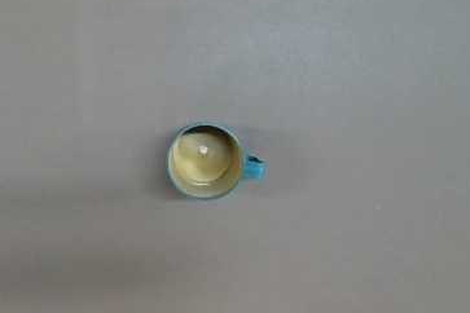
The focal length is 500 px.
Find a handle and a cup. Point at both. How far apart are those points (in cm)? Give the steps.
Handle: pixel (254, 167), depth ≈ 59.5 cm
Cup: pixel (207, 161), depth ≈ 61.7 cm
Offset across the image ≈ 5.5 cm
Depth offset = 61.7 − 59.5 = 2.2 cm
Total distance = √(offset across the image² + depth offset²) = √(5.5² + 2.2²) = 5.9 cm
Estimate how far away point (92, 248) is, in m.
0.648
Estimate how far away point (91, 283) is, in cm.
65.8
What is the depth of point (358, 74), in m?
0.597
